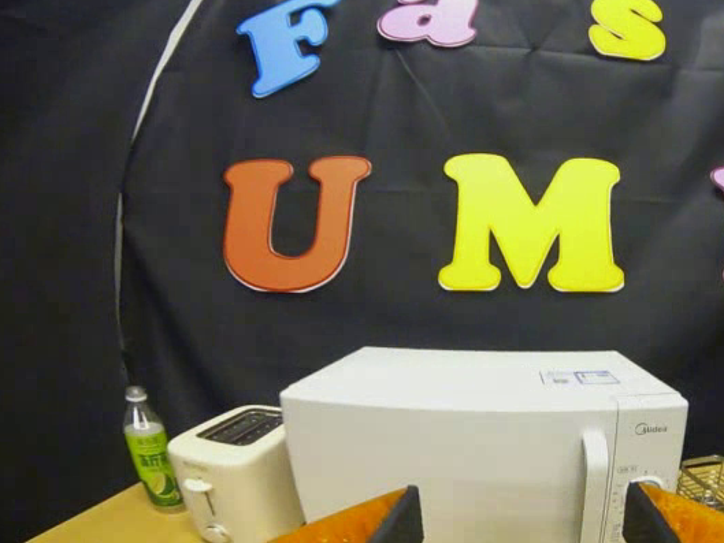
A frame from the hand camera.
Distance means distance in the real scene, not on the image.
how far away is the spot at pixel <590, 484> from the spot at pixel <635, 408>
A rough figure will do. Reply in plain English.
I get 9 centimeters.
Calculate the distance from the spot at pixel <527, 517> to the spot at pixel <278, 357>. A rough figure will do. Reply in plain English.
I'd say 57 centimeters.
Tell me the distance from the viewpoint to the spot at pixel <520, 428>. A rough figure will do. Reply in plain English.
The depth is 33 centimeters.
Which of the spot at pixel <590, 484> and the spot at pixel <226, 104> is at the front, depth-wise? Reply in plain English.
The spot at pixel <590, 484> sits closer.
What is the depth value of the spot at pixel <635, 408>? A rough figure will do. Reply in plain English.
Roughly 30 centimeters from the viewpoint.
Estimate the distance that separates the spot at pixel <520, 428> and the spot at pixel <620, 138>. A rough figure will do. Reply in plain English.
approx 64 centimeters
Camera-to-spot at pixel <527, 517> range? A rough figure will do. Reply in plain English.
Estimated at 33 centimeters.
